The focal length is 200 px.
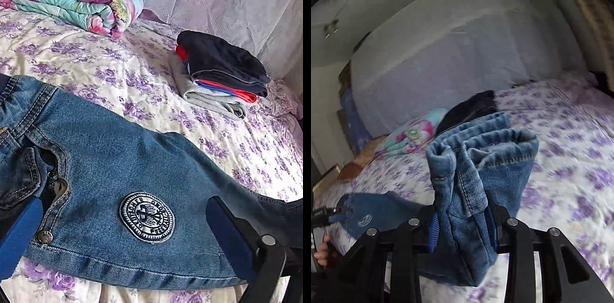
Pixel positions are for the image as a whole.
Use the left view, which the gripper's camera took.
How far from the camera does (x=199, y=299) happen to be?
0.532 feet

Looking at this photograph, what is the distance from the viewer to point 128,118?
284mm

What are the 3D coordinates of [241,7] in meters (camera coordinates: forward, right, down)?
(0.652, 0.433, -0.627)

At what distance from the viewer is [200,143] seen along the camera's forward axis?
341 mm

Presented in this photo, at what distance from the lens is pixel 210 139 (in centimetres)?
36.8

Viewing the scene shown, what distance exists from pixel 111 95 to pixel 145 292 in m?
0.257

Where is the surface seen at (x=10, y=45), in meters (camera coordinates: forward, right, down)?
(0.247, -0.242, -0.188)

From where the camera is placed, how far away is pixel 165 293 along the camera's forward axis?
0.152 metres

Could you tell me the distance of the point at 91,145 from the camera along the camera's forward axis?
6.22 inches

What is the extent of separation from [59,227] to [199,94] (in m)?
0.415

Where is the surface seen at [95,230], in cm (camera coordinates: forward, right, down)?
(13.1, -3.8, 5.7)

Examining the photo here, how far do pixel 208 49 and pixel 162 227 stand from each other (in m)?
0.449

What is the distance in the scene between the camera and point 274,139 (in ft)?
1.997

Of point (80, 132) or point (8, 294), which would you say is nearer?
point (8, 294)

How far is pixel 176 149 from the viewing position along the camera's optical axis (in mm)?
228

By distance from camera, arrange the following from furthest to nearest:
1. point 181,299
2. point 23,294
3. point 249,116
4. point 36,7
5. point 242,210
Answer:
point 249,116 > point 36,7 > point 242,210 > point 181,299 > point 23,294

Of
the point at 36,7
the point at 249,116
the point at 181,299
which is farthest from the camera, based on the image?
the point at 249,116

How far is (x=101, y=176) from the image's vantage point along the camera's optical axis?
156 millimetres

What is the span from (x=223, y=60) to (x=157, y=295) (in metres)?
0.492

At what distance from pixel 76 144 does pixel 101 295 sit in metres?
0.127

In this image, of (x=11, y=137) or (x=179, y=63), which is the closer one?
(x=11, y=137)

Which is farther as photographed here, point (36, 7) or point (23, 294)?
point (36, 7)

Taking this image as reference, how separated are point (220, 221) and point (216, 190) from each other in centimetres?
15.0
